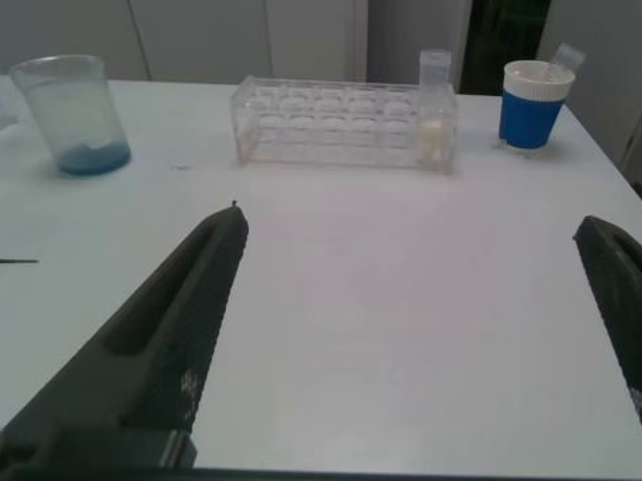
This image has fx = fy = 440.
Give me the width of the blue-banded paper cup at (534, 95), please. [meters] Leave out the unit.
0.066
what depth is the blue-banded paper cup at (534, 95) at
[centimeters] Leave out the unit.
47.1
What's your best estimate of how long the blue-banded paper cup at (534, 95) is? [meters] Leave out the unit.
0.101
